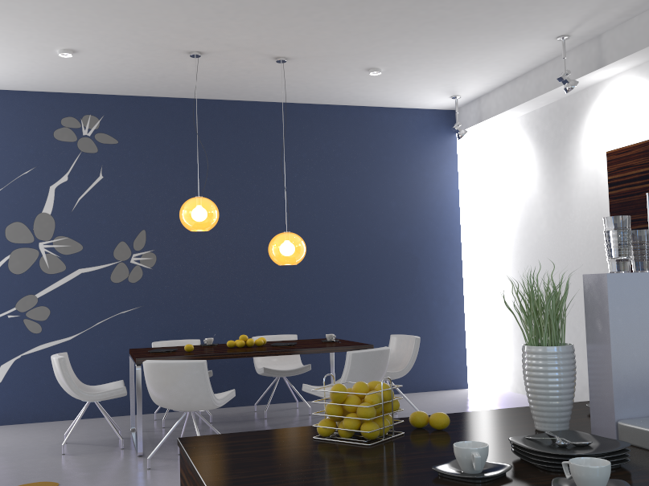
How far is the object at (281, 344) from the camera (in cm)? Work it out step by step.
Edges: (270, 344), (297, 343)
True size ≈ 24.4 cm
Size in the image = √((297 − 270)² + (344 − 343)²) = 27 px
Focal length ≈ 710 px
Depth = focal length × true size / size in the image = 710 × 24.4 / 27 = 641.6 cm
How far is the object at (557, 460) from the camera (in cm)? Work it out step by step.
Edges: (515, 454), (629, 458)
True size ≈ 27.3 cm
Size in the image = √((629 − 515)² + (458 − 454)²) = 114 px
Depth = focal length × true size / size in the image = 710 × 27.3 / 114 = 170.0 cm
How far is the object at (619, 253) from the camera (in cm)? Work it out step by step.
Edges: (617, 229), (620, 272)
True size ≈ 12.1 cm
Size in the image = √((620 − 617)² + (272 − 229)²) = 43 px
Depth = focal length × true size / size in the image = 710 × 12.1 / 43 = 199.8 cm
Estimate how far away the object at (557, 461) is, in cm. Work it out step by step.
Edges: (516, 455), (629, 458)
True size ≈ 26.9 cm
Size in the image = √((629 − 516)² + (458 − 455)²) = 113 px
Depth = focal length × true size / size in the image = 710 × 26.9 / 113 = 169.0 cm
